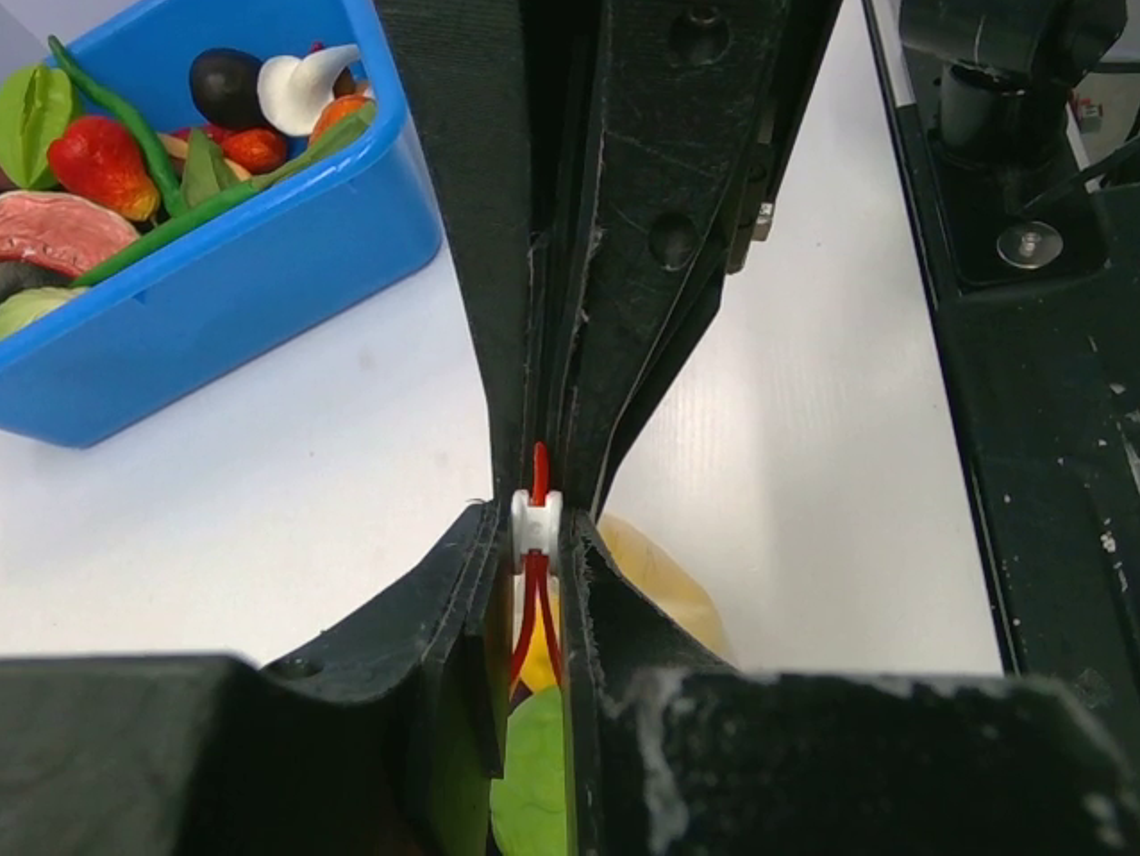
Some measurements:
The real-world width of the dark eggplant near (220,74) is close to 51 millimetres.
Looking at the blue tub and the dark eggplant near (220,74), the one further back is the dark eggplant.
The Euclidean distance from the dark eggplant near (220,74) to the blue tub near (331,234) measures 234 millimetres.
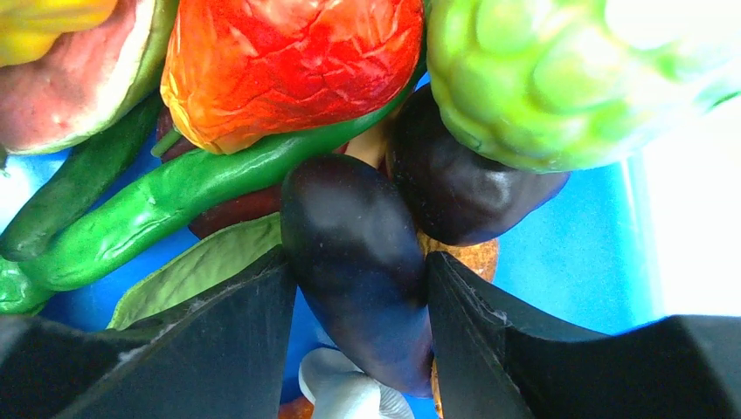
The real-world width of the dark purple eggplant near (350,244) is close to 38 millimetres.
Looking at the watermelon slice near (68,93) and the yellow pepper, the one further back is the watermelon slice.
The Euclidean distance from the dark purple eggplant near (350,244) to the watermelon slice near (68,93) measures 86 millimetres.
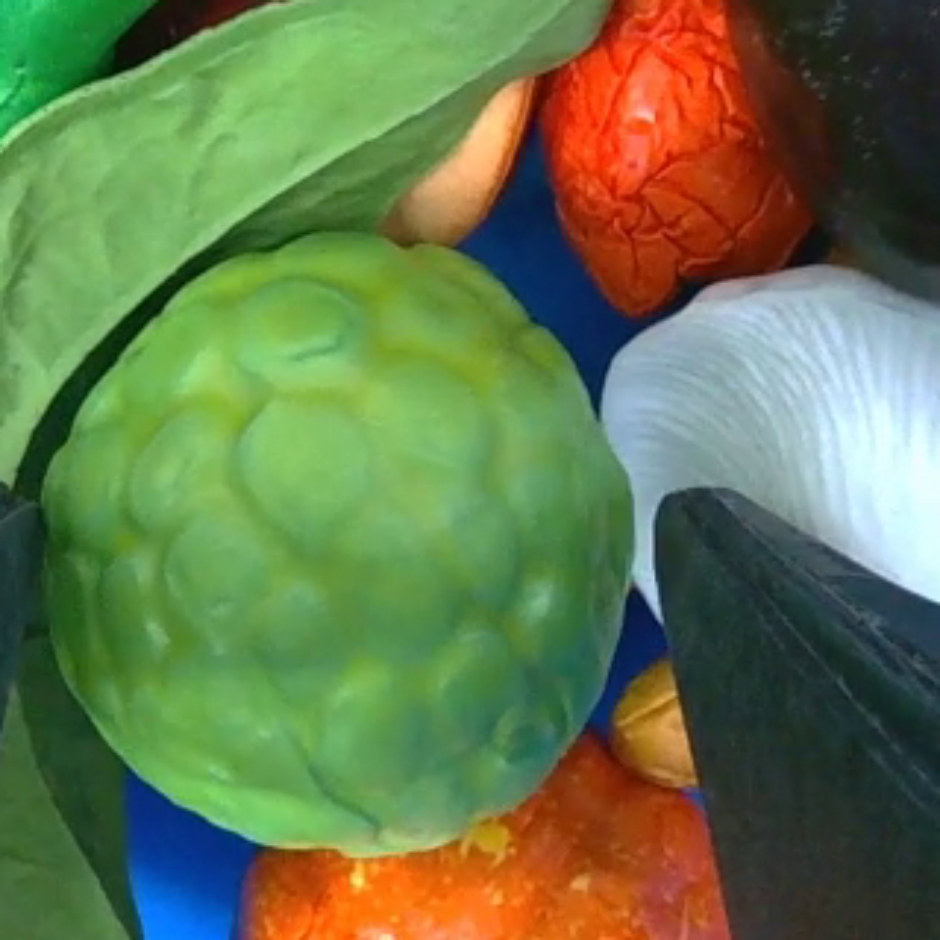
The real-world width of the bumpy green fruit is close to 65 millimetres.
